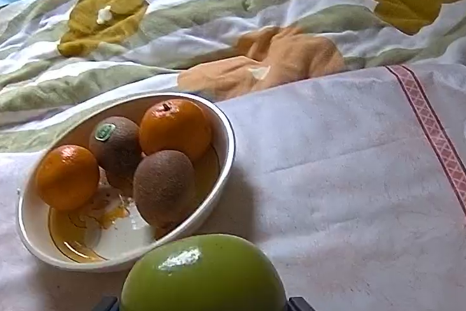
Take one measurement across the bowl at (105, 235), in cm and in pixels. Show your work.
Actual span ≈ 19.8 cm
Edge pixels: (21, 237), (230, 125)
Span in the image = √((230 − 21)² + (237 − 125)²) = 237 px
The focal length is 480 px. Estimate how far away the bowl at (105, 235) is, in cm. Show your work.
Distance from the camera = focal length × actual span / span in the image = 480 × 19.8 / 237 = 40.1 cm
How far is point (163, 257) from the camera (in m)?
0.13
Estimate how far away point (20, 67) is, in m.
1.07
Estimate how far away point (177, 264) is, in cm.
12.7
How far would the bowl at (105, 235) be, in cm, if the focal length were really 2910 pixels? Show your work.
Distance from the camera = focal length × actual span / span in the image = 2910 × 19.8 / 237 = 243.1 cm
